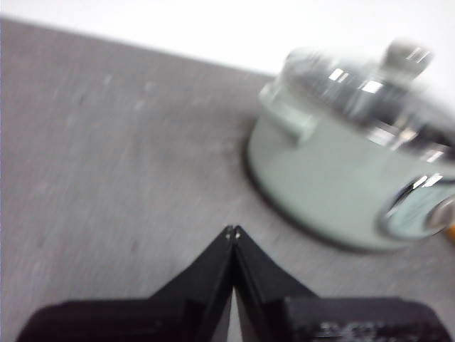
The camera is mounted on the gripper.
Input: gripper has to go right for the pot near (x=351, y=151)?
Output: yes
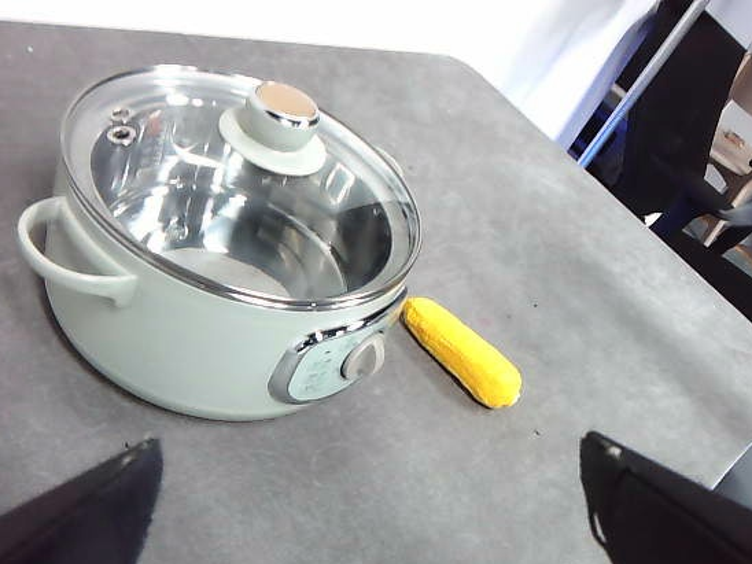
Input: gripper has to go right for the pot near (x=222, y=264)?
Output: no
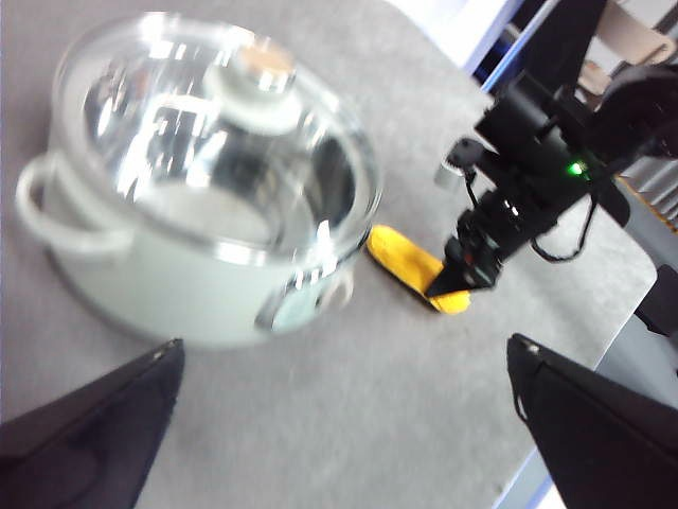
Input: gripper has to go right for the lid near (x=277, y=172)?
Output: no
